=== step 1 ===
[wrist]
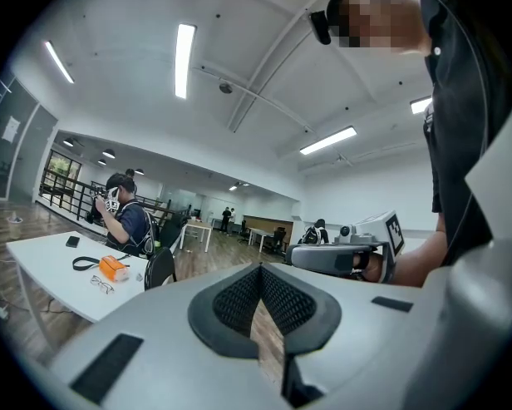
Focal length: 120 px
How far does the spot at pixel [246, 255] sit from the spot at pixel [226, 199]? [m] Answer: 3.44
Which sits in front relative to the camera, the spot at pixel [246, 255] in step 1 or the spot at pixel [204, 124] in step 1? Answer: spot at pixel [204, 124] in step 1
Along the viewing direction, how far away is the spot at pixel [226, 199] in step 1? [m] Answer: 6.47
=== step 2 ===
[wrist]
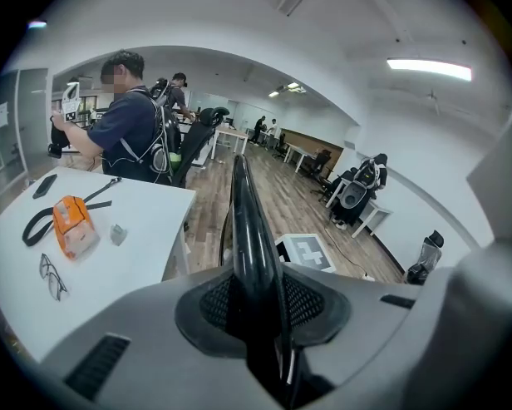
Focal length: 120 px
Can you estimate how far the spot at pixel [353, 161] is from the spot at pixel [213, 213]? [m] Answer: 3.57
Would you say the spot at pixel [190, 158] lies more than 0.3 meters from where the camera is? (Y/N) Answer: Y.
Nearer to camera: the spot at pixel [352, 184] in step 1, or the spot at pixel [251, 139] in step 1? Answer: spot at pixel [352, 184] in step 1
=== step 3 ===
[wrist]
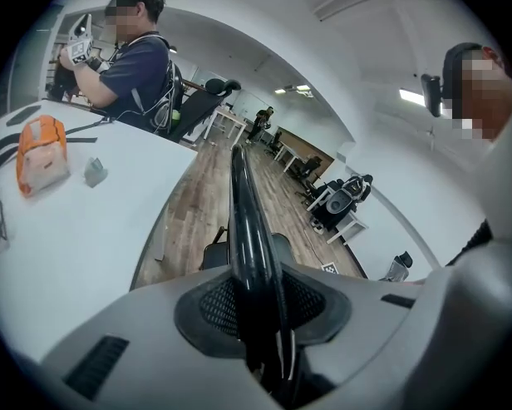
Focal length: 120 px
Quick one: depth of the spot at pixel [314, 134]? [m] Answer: 4.09
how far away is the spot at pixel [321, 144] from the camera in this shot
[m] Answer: 3.78
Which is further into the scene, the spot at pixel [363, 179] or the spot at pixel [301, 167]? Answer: spot at pixel [301, 167]
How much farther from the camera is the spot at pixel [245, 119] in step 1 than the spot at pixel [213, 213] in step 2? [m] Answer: 1.15
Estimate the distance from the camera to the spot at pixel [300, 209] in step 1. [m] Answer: 3.96
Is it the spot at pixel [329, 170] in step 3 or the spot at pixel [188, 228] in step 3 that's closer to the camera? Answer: spot at pixel [188, 228] in step 3
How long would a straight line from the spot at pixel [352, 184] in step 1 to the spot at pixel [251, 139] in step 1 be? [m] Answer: 3.00
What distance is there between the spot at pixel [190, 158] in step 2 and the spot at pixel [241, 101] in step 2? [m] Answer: 5.70
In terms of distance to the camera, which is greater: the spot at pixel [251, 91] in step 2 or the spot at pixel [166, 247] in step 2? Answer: spot at pixel [251, 91] in step 2
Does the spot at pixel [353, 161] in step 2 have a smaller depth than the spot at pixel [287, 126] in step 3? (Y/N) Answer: Y.
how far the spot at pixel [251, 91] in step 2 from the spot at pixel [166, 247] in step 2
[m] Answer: 6.40
